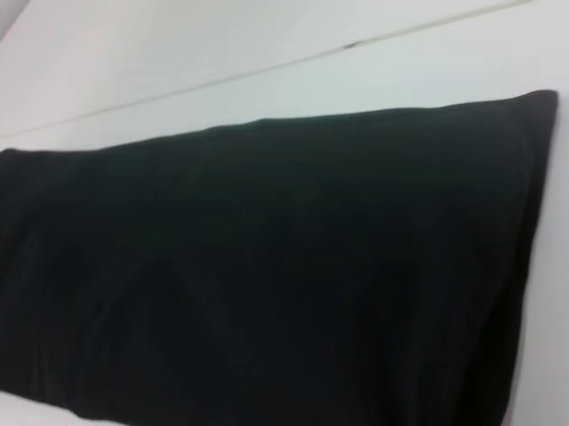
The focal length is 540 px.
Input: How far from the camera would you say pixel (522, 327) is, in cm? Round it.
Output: 23 centimeters or so.
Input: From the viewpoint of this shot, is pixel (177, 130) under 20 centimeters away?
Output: Nope
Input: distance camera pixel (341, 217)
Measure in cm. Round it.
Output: It's 31 centimeters away.
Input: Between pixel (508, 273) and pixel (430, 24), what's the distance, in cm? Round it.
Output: Looks like 20 centimeters.
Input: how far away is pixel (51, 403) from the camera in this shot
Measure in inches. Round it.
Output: It's roughly 14 inches from the lens.
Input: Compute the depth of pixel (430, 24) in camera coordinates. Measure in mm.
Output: About 369 millimeters.
